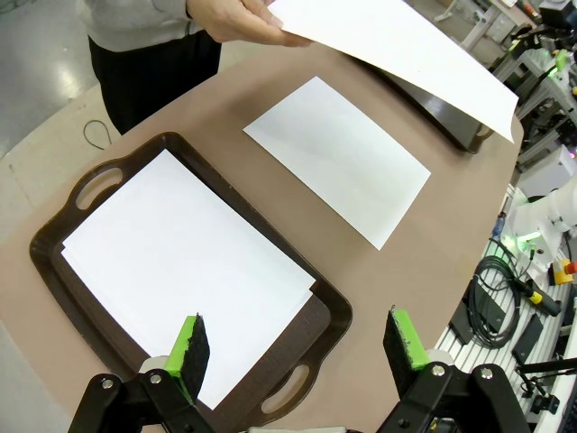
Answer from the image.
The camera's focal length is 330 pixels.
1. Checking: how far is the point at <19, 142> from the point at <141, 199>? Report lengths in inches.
About 60.3 inches, straight-line.
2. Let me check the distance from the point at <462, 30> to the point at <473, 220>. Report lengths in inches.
My estimate is 130.9 inches.
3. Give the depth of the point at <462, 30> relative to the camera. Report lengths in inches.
107.2 inches.
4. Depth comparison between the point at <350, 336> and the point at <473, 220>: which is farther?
The point at <473, 220> is deeper.
